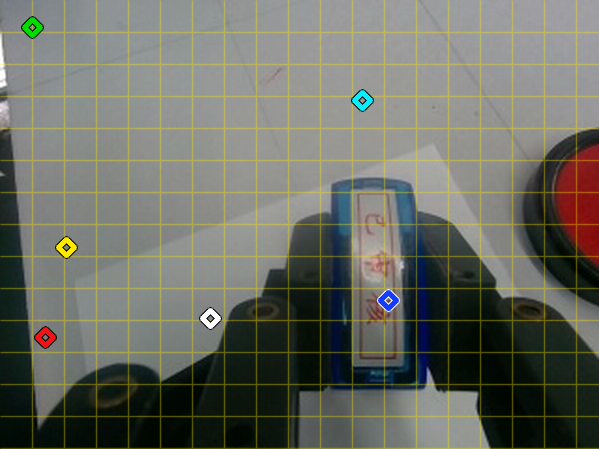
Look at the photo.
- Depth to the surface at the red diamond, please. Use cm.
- 15.3 centimeters.
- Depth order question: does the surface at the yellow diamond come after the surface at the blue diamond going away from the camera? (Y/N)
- Y.
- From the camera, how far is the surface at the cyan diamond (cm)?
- 17.6 centimeters.
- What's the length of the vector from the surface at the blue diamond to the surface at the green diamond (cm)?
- 23.2 centimeters.
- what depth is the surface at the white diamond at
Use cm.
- 14.8 centimeters.
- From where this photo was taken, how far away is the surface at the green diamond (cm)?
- 21.4 centimeters.
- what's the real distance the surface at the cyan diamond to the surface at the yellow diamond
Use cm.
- 13.4 centimeters.
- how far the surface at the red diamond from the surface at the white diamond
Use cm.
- 6.0 centimeters.
